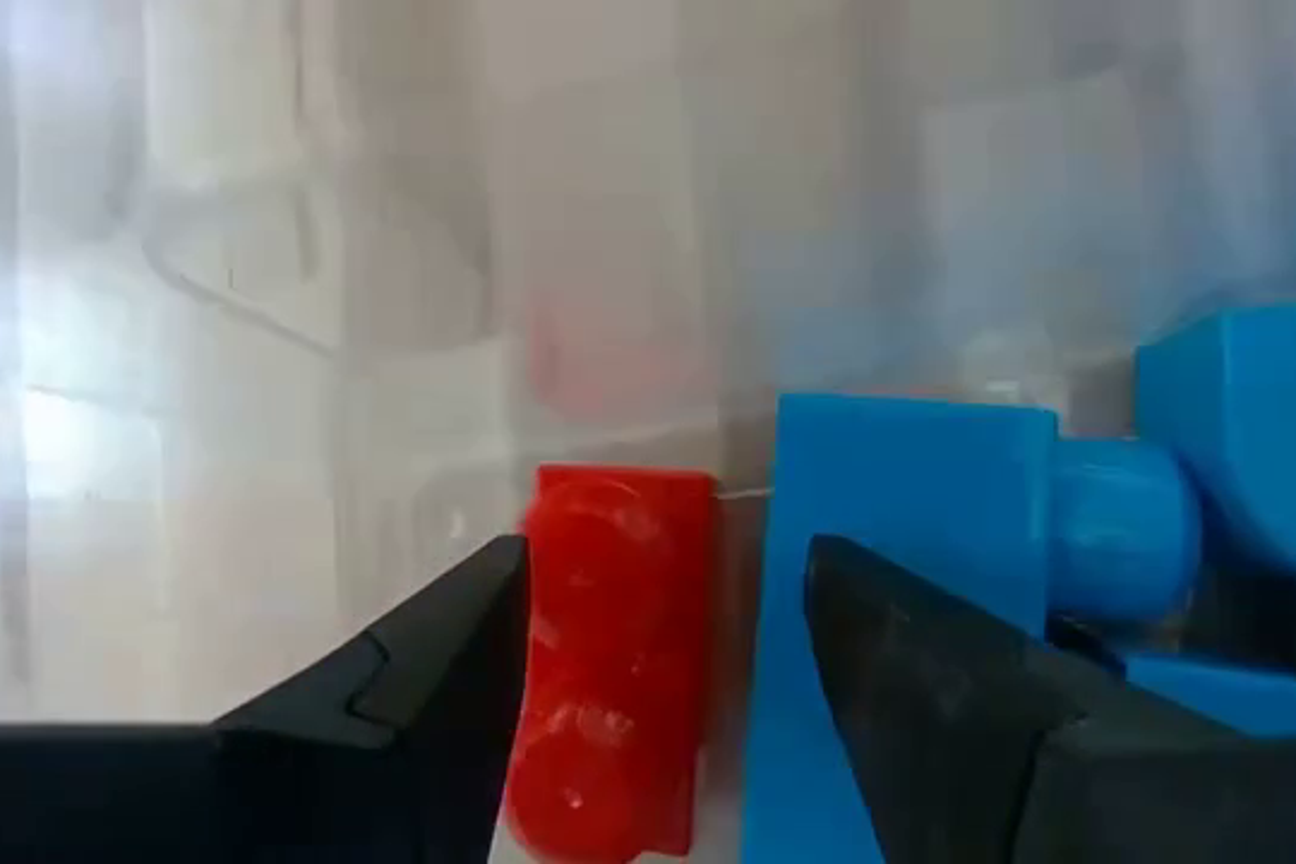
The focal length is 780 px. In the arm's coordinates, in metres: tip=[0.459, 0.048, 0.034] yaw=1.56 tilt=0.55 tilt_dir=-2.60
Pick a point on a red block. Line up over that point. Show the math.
Red block: pixel (608, 661)
Where the gripper would land: (705, 566)
Error right in the picture ≈ -0.015 m
Error up in the picture ≈ -0.015 m
Picture right, in the arm's axes = (cos(yaw), sin(yaw)) = (cos(1.56), sin(1.56)) = (0.011, 1.000)
Picture up, in the arm's axes = (-sin(yaw), cos(yaw)) = (-1.000, 0.011)
Move = error right * picture right + error up * picture up = -0.015 * (0.011, 1.000) + (-0.015) * (-1.000, 0.011) = (0.015, -0.015) m
New position = tip + move = (0.459, 0.048) + (0.015, -0.015) = (0.474, 0.033) m
Length of the move = sqrt(0.015^2 + (-0.015)^2) = 0.021 m
Lined up before the move (within 0.02 m)? 0.021 >= 0.02, so no
